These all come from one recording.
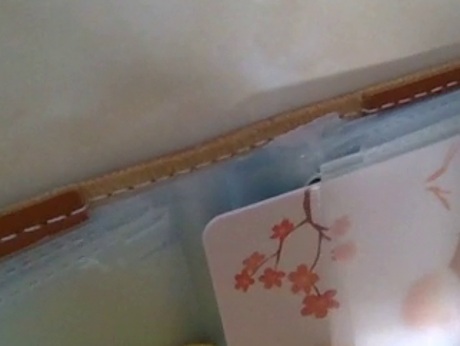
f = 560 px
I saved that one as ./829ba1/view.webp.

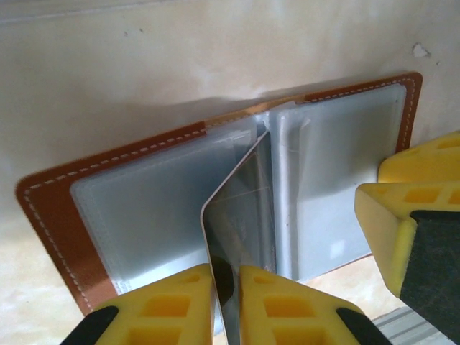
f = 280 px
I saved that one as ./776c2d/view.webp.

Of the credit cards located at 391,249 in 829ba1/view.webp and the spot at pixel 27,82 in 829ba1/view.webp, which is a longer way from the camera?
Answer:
the credit cards located at 391,249 in 829ba1/view.webp
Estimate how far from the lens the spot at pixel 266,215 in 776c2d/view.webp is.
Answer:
11.8 cm
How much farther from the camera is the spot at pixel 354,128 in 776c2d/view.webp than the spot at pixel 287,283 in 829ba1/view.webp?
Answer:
2.5 cm
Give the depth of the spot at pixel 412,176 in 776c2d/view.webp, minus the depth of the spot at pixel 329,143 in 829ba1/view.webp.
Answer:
4.0 cm
